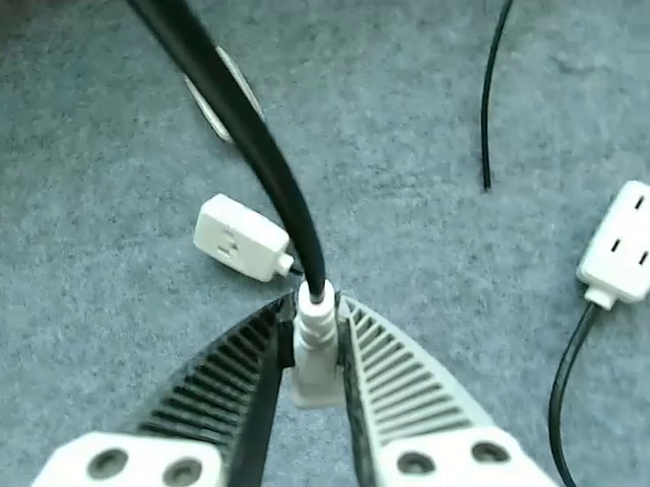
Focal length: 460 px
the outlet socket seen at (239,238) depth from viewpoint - 0.25 m
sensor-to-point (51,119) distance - 0.33 m
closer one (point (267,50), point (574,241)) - point (574,241)
